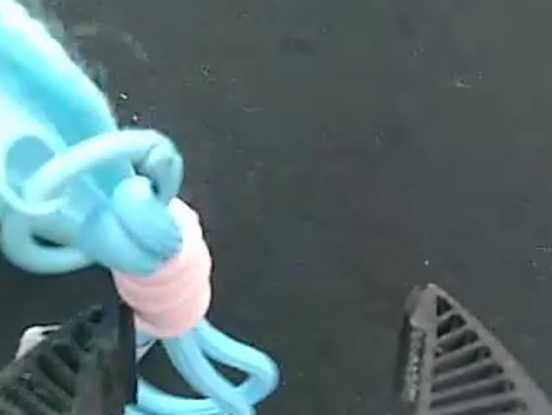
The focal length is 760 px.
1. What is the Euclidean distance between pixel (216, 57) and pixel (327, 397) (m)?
Looks like 0.150 meters.
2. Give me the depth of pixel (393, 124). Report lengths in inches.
Roughly 13.0 inches.
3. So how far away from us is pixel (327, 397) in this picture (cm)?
Approximately 25.7 centimeters.
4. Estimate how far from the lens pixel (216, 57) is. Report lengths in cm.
About 32.3 centimeters from the camera.
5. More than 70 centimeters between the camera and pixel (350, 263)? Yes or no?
no
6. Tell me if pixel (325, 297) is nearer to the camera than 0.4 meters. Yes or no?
yes
